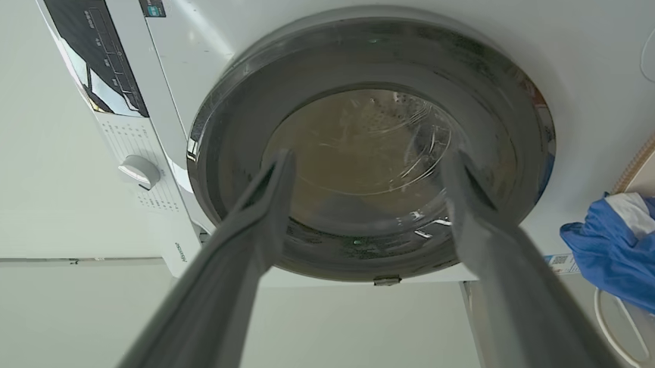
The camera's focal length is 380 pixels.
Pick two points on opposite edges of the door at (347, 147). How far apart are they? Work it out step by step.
Actual size ≈ 44.5 cm
Endpoints: (189, 137), (547, 160)
Size in pixels = √((547 - 189)² + (160 - 137)²) = 359 px
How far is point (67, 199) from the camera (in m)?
1.746
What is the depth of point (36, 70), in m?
1.279
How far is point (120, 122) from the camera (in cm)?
50.0
